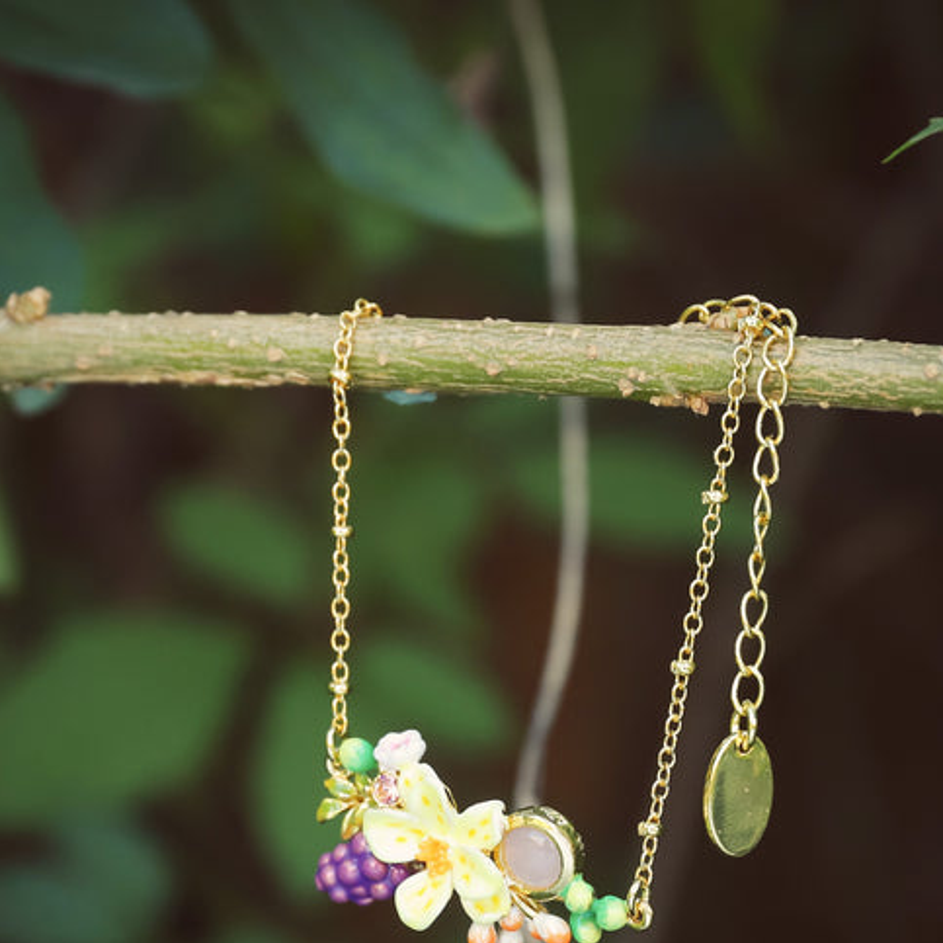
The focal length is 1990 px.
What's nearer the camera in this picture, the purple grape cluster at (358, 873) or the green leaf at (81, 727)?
the purple grape cluster
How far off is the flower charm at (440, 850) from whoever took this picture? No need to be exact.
8 inches
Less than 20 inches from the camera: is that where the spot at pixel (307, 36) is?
yes
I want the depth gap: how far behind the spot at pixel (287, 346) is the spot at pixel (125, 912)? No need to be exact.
5 inches
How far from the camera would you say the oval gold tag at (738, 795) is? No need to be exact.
8 inches
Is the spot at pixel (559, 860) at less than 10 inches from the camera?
yes
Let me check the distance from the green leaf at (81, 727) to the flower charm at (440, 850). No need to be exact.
4 inches
